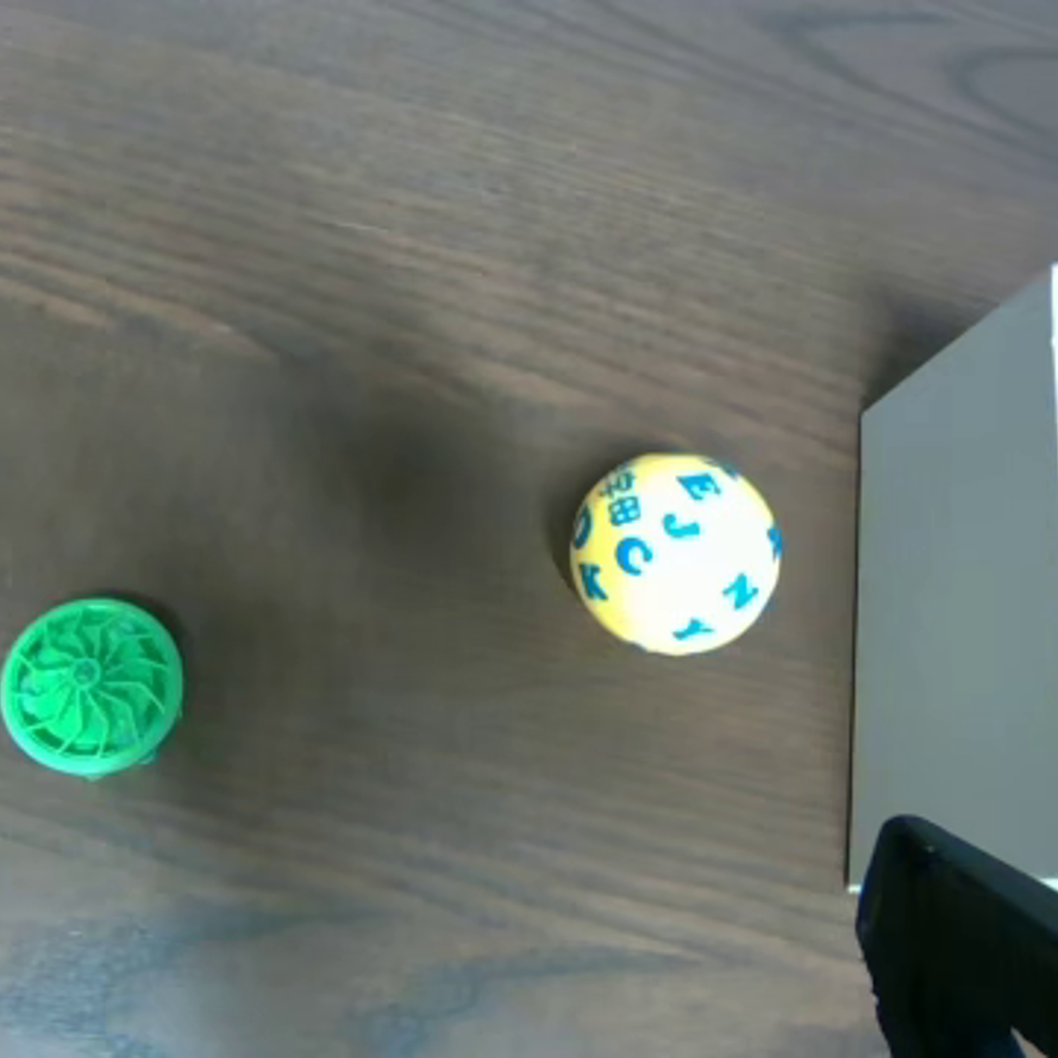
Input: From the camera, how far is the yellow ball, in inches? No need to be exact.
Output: approximately 11 inches
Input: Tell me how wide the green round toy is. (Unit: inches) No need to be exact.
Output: approximately 2 inches
